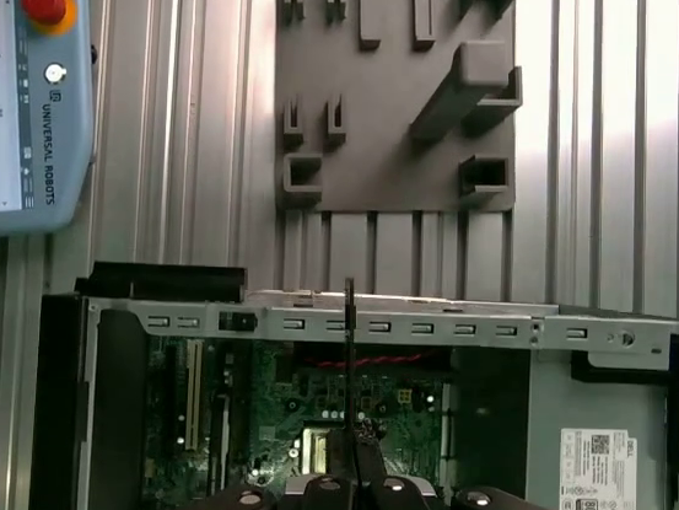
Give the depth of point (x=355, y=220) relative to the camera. Looks like 16.6 in.
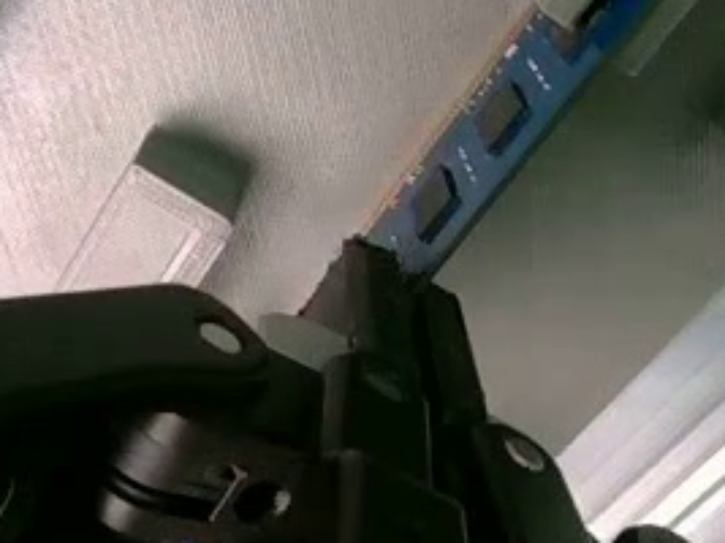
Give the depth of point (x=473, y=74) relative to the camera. Looks like 6.4 in.
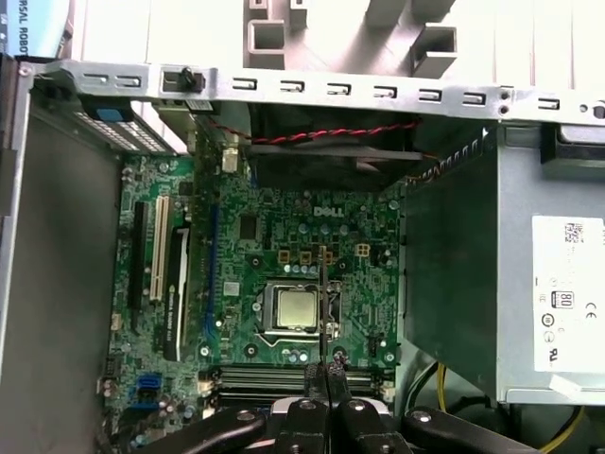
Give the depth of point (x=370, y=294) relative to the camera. Looks like 12.8 in.
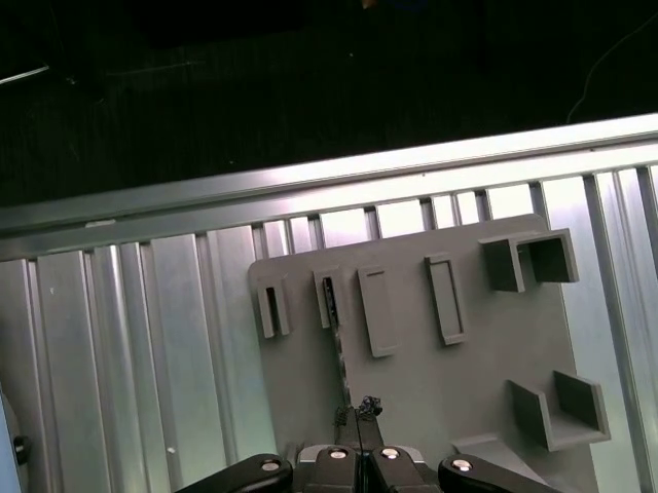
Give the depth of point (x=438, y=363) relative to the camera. Looks like 10.8 in.
